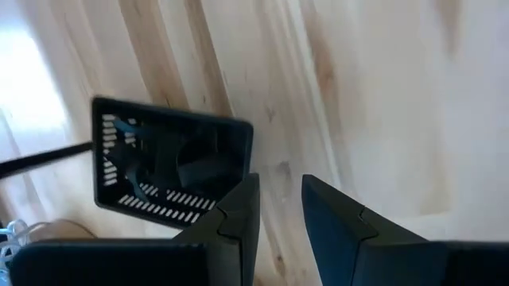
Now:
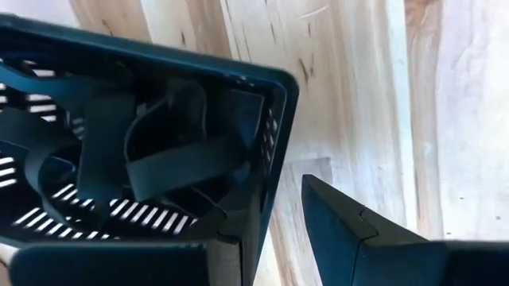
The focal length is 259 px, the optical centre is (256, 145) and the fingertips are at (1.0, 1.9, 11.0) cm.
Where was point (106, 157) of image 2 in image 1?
[167, 165]
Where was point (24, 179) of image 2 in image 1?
[123, 179]
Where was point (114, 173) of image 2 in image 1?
[171, 173]
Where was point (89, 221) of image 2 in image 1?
[156, 201]
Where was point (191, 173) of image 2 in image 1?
[210, 171]
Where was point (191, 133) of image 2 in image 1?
[209, 150]
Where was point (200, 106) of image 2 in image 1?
[214, 137]
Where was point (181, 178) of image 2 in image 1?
[205, 174]
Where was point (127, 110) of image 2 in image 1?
[178, 141]
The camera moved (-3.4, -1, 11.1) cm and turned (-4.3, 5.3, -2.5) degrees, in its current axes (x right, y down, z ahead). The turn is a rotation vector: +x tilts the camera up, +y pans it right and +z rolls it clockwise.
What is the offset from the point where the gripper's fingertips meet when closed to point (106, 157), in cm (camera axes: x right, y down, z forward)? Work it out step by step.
Same point in image 1: (167, 165)
Lens distortion: small
Without the rotation = (167, 165) rotated by (4.3, -5.3, 2.5) degrees = (139, 141)
Disparity in x = 139 − 106 = 33 px
Pixels from centre = 139 − 256 = -117 px
Depth = (focal length × move right − pixels from centre × move ahead) / disparity = (259 × (-3.4) − (-117) × 11.1) / 33 = (-880.6 − (-1298.7)) / 33 = 418.1 / 33 = 12.7 cm
Right of the camera = (x − centre x) × depth / focal length = (106 − 256) × 12.7 / 259 = -7.4 cm
Down from the camera = (y − centre y) × depth / focal length = (157 − 145) × 12.7 / 259 = 0.6 cm
From the fingertips = (right, down, depth) − fingertips = (-7.4, 0.6, 12.7) − (1.0, 1.9, 11.0) = (-8.4, -1.3, 1.7) cm
Between the fingers? no
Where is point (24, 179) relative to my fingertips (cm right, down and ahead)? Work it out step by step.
Same point in image 1: (123, 179)
Lens distortion: small
Without the rotation = (123, 179) rotated by (4.3, -5.3, 2.5) degrees = (91, 154)
Disparity in x = 91 − 24 = 67 px
Pixels from centre = 91 − 256 = -165 px
Depth = (focal length × move right − pixels from centre × move ahead) / disparity = (259 × (-3.4) − (-165) × 11.1) / 67 = (-880.6 − (-1831.5)) / 67 = 950.9 / 67 = 14.2 cm
Right of the camera ≈ -12.9 cm
Down from the camera ≈ 1.9 cm
From the fingertips = (right, down, depth) − fingertips = (-12.9, 1.9, 14.2) − (1.0, 1.9, 11.0) = (-13.9, 0.0, 3.2) cm
Between the fingers? no
